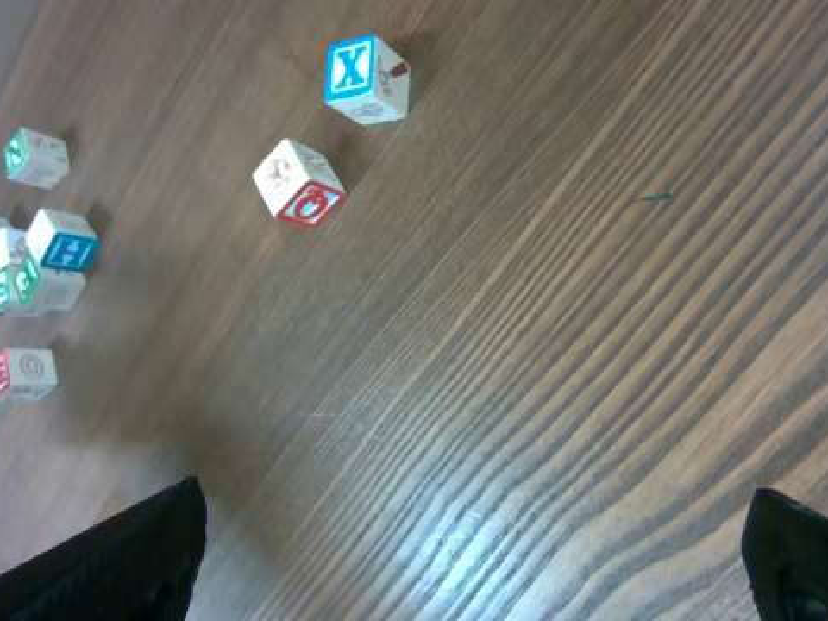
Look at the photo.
Input: The blue-marked cube located at 366,68 is on the left or the right of the end effector?
Output: left
Input: What's the range from the camera to the blue-marked cube located at 366,68?
Output: 26.1cm
